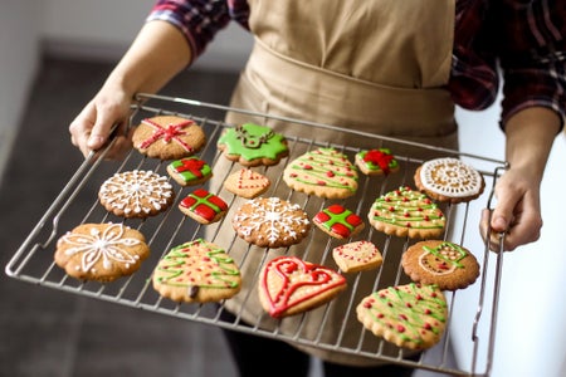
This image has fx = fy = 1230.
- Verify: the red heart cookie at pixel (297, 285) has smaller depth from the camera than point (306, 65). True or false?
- True
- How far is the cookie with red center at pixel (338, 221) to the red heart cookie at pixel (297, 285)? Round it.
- About 11 centimeters
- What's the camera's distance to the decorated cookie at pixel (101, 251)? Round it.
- About 106 centimeters
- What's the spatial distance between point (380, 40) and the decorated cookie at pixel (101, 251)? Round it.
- About 36 centimeters
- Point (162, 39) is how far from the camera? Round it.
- About 131 centimeters
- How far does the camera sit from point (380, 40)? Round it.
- About 122 centimeters
